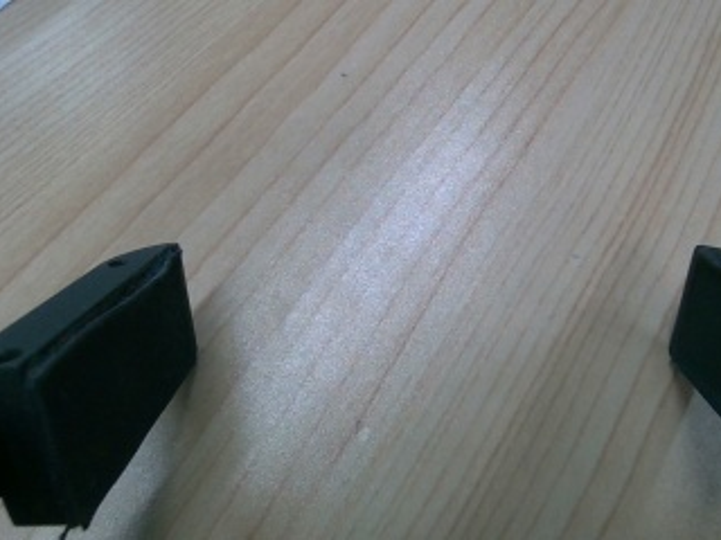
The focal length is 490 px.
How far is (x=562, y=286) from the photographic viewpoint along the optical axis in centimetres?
10.0

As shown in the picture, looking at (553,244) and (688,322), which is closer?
(688,322)

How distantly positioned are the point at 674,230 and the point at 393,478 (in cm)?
8.0

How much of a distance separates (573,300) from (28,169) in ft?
0.41

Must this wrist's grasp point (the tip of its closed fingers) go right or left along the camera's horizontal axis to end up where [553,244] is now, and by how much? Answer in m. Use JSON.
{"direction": "right", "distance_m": 0.023}

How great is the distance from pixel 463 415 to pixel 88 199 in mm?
94

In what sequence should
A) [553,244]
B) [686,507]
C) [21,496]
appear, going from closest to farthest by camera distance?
[21,496] < [686,507] < [553,244]

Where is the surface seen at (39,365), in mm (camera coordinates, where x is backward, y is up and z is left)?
(-57, -11, 36)

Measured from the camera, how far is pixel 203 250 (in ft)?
0.36

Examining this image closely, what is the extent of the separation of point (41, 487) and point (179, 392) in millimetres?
38

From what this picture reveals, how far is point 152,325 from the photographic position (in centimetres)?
7.6

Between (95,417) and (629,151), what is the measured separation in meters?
0.12

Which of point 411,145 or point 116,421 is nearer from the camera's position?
point 116,421

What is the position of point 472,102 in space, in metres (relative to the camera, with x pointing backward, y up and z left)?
(-0.119, 0.042, -0.028)

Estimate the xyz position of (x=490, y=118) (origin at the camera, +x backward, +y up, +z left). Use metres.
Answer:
(-0.117, 0.037, -0.032)

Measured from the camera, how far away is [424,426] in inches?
3.61

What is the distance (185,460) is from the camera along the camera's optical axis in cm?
9.3

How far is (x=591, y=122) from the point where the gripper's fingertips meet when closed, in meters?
0.05

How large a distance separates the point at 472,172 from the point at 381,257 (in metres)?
0.03

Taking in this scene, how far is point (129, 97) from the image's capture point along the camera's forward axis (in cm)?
12.5

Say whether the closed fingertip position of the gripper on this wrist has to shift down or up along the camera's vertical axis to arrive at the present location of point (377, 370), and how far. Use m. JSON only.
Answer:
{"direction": "down", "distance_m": 0.018}

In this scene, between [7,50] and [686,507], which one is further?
[7,50]

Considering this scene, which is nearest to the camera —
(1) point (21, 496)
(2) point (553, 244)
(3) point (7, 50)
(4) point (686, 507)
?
(1) point (21, 496)

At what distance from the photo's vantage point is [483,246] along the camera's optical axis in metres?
0.10

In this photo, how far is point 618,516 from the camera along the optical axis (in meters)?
0.08

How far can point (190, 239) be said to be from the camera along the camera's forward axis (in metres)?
0.11

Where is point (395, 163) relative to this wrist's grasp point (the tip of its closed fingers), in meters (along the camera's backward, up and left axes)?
(-0.003, 0.027, 0.011)
